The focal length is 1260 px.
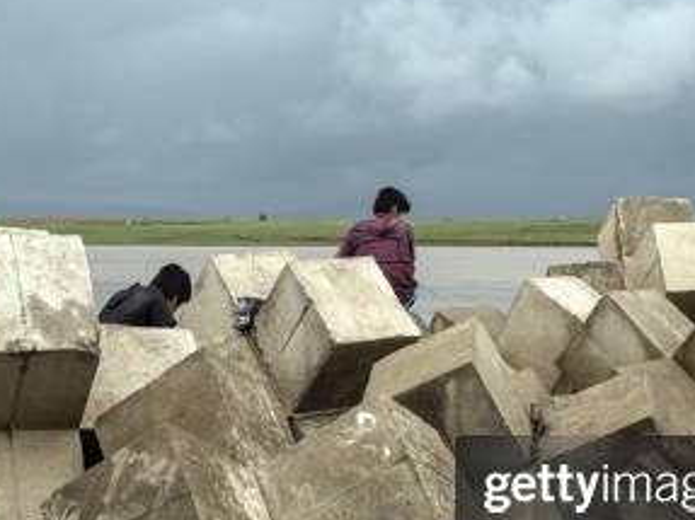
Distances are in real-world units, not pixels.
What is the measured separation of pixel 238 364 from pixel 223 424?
69 centimetres

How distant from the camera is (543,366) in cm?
909

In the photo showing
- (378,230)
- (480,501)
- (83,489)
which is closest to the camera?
(83,489)

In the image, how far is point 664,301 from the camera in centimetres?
888

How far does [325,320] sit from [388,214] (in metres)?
3.38

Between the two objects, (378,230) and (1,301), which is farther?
(378,230)

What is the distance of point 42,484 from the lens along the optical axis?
5425mm

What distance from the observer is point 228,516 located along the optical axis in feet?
14.6

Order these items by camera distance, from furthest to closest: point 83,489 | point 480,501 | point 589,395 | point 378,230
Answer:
point 378,230 → point 589,395 → point 480,501 → point 83,489

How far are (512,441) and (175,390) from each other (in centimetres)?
165

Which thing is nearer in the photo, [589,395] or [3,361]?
[3,361]

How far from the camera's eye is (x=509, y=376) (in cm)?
706

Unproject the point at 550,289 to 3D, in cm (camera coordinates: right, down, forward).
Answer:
(151, 22, 937)

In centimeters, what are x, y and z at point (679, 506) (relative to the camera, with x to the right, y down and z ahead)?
(149, 111, 561)

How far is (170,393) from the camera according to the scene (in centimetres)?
534

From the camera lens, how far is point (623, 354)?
828cm

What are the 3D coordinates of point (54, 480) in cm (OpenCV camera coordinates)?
(-129, 97, 546)

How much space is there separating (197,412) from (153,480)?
769 mm

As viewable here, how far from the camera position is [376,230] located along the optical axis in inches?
386

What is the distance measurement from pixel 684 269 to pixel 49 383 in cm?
633

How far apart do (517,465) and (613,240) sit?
8137mm

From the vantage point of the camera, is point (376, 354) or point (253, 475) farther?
point (376, 354)

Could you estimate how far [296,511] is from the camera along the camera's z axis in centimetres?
472
